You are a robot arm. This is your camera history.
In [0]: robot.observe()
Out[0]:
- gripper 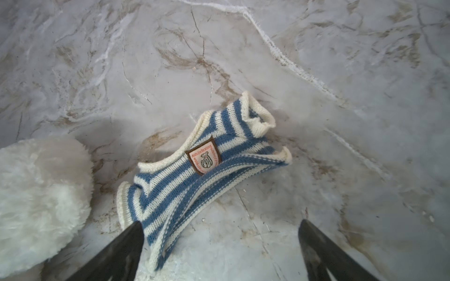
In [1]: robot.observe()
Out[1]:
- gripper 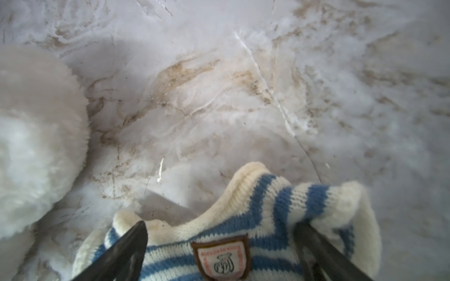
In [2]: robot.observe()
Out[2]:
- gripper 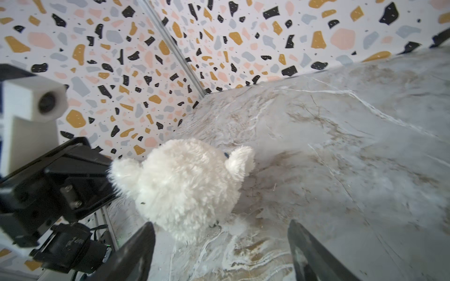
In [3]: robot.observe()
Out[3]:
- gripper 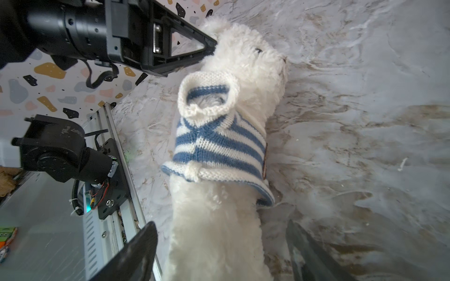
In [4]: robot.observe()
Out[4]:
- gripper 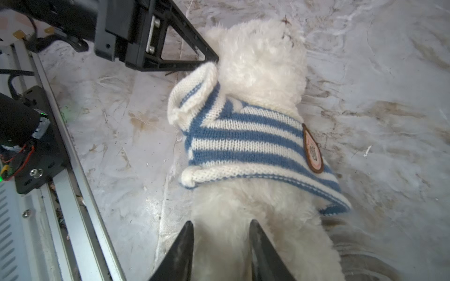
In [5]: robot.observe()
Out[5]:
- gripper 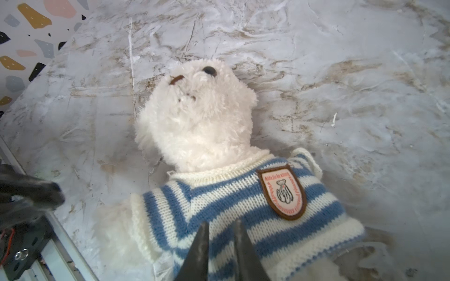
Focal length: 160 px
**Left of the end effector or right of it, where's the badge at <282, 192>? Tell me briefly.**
That's right.

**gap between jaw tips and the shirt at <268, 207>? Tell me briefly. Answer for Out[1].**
3.1 centimetres.

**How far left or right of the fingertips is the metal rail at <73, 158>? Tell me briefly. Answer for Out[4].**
Looks like 22.6 centimetres left.

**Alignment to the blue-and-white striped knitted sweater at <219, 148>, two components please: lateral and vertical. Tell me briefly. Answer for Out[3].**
Slide 0.0 centimetres left and 2.4 centimetres up.

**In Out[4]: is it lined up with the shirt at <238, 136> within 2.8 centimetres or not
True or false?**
False.

